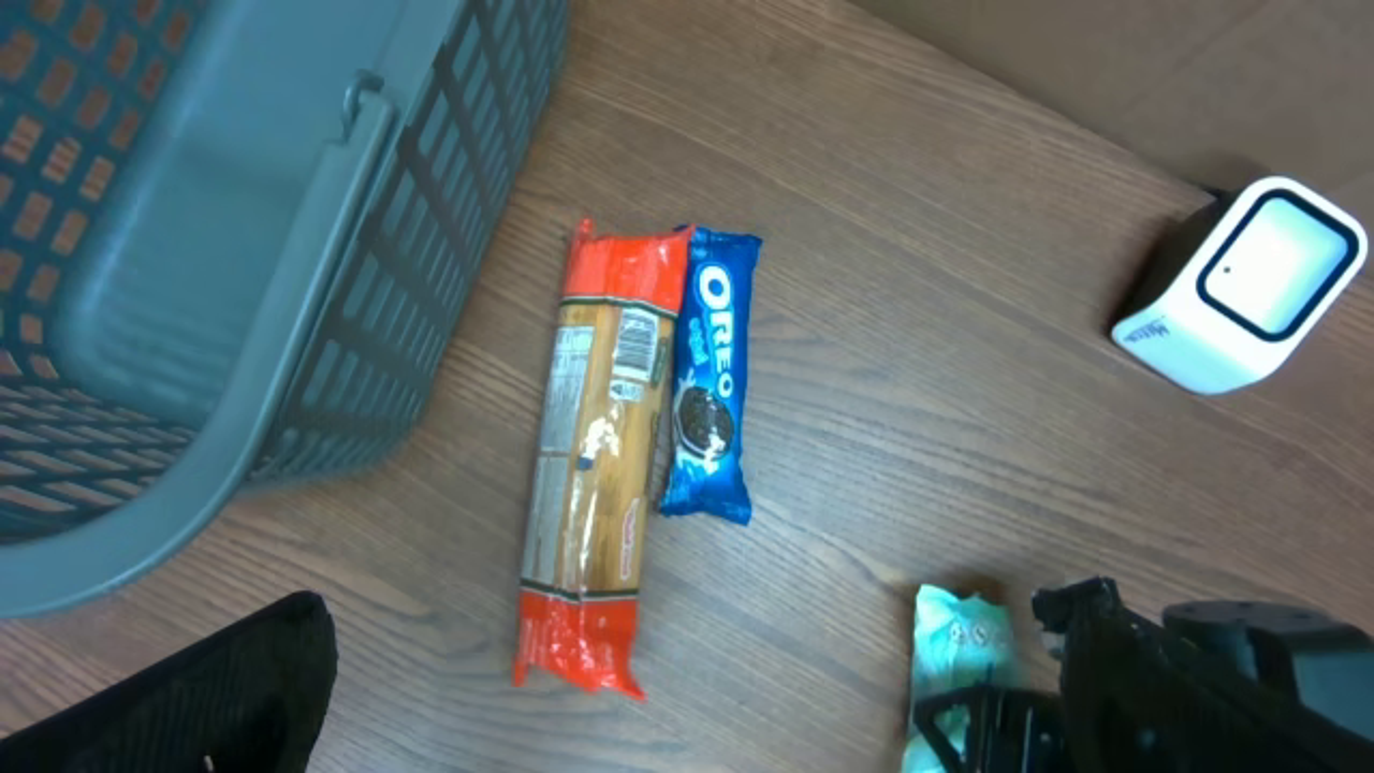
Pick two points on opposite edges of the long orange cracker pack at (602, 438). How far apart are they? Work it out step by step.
Physical size: about 27.2 cm
Edges: (577, 683), (623, 239)
Size in the image = sqrt((623 - 577)^2 + (683 - 239)^2) = 446 px
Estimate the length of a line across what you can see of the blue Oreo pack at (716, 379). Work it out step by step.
Physical size: about 18.3 cm
Edges: (706, 511), (728, 235)
Size in the image = sqrt((728 - 706)^2 + (511 - 235)^2) = 277 px
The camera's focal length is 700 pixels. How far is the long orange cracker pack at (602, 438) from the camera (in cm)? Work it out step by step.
Depth = focal length * physical size / size in the image = 700 * 27.2 / 446 = 42.7 cm
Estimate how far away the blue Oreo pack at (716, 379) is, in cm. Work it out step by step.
Depth = focal length * physical size / size in the image = 700 * 18.3 / 277 = 46.2 cm
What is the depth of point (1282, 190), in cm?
44.0
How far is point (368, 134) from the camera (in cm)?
20.8
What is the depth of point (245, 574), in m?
0.443
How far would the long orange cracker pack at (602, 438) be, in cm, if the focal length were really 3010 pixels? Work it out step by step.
Depth = focal length * physical size / size in the image = 3010 * 27.2 / 446 = 183.6 cm
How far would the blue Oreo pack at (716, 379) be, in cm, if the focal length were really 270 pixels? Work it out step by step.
Depth = focal length * physical size / size in the image = 270 * 18.3 / 277 = 17.8 cm
